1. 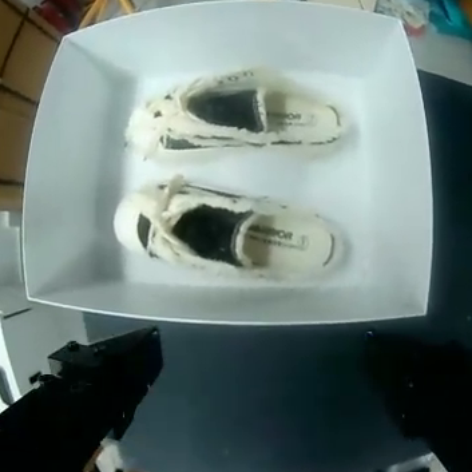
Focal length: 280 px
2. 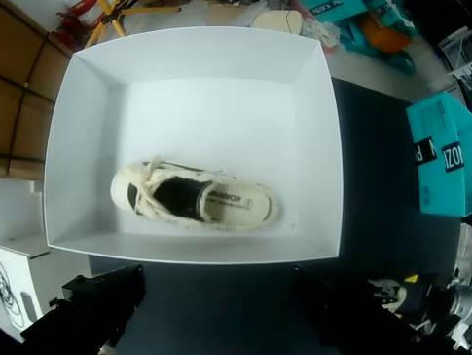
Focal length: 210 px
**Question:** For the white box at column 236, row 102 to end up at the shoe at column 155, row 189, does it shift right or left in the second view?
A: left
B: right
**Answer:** A: left

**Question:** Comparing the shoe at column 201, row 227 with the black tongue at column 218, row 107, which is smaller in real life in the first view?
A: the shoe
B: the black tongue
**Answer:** B: the black tongue

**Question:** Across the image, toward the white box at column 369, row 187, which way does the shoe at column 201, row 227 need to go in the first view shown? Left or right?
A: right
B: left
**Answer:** A: right

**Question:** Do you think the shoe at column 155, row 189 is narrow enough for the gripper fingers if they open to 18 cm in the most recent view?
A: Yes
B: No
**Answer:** A: Yes

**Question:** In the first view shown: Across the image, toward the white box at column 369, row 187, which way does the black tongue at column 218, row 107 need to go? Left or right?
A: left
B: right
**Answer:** B: right

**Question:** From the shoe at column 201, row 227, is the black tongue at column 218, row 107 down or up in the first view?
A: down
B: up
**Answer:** B: up

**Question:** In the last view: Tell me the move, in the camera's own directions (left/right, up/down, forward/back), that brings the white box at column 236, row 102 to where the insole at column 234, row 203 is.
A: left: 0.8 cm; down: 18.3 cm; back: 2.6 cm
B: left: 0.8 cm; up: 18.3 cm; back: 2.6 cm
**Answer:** A: left: 0.8 cm; down: 18.3 cm; back: 2.6 cm

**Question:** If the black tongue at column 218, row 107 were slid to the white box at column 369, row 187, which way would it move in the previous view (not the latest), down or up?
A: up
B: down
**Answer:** B: down

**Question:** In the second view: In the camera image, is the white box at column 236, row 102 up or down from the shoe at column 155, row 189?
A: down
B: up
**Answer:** B: up

